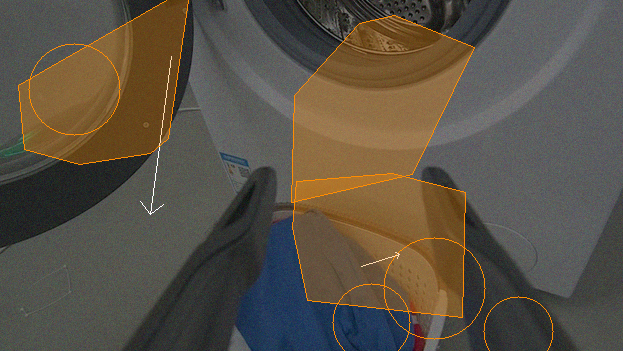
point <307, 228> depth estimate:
52 cm.
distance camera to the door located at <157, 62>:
47 cm.
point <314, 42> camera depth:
49 cm.
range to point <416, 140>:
46 cm.
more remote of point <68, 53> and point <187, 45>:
Point <187, 45>.
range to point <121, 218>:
86 cm.
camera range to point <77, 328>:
66 cm.
